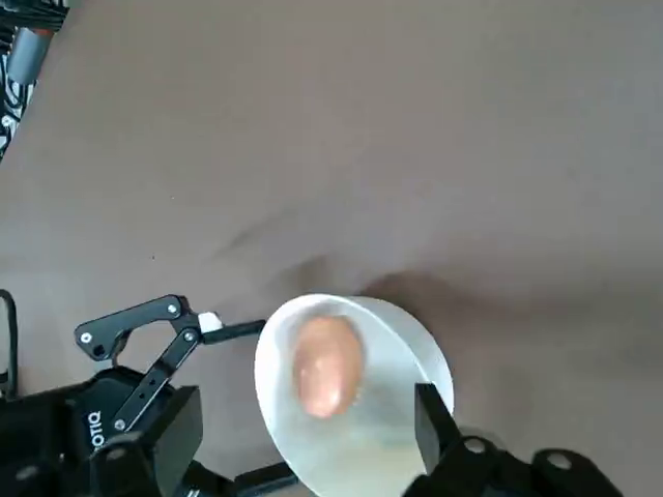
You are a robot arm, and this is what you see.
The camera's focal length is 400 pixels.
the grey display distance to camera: Grey display not found.
the egg distance from lens: 20.9 centimetres.
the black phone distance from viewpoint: No black phone in view.
measured depth of the point at (384, 324): 18.7 centimetres.
